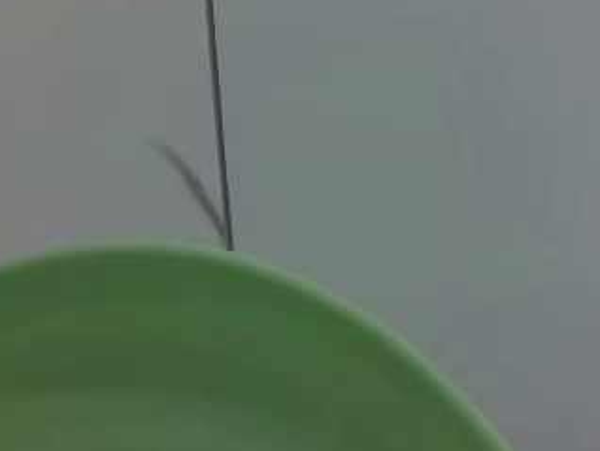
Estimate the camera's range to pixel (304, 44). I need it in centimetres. 52.9 centimeters, roughly.
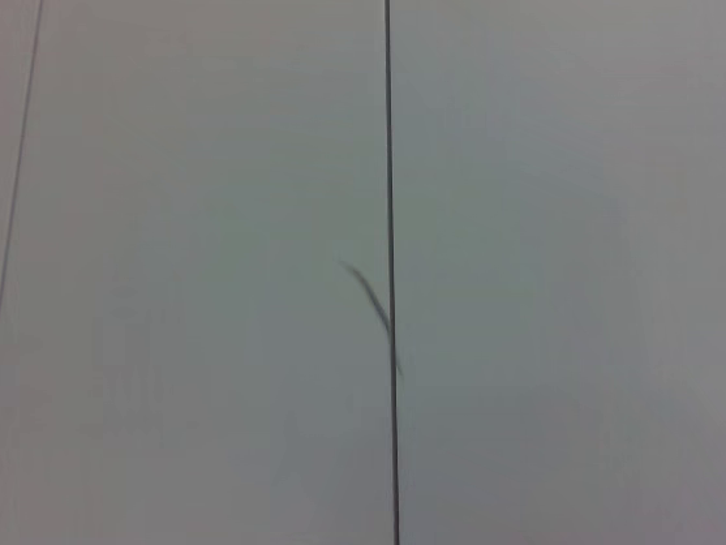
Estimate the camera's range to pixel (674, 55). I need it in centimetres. 52.7 centimeters, roughly.
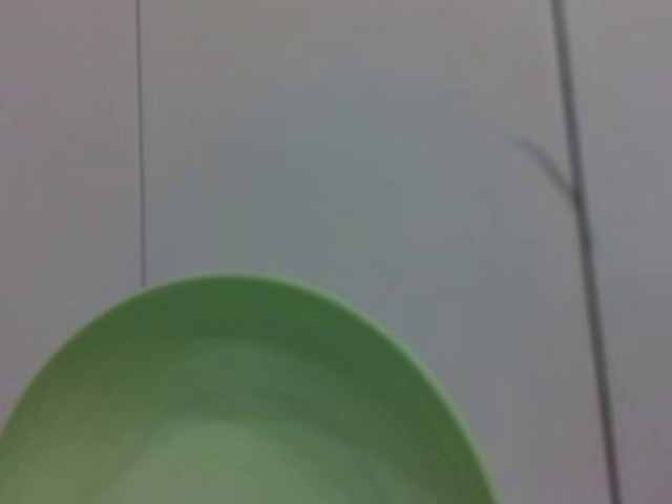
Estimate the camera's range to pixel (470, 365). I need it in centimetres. 43.1 centimeters, roughly.
